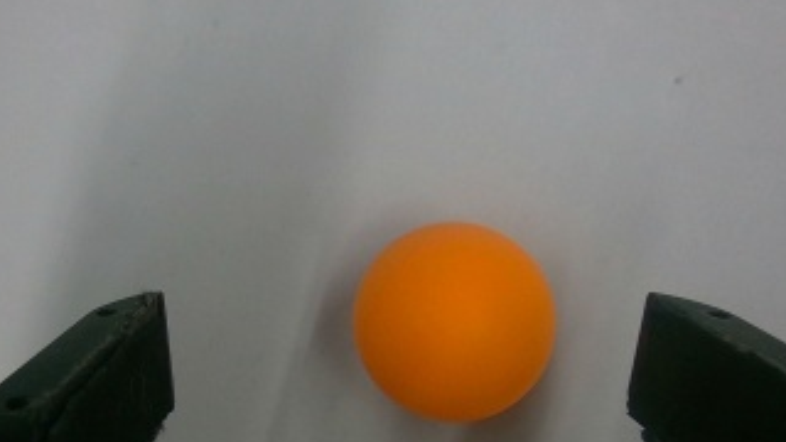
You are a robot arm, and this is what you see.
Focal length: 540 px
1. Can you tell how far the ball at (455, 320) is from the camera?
That's 9.6 cm.
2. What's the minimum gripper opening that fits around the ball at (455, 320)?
I'd put it at 3.9 cm.
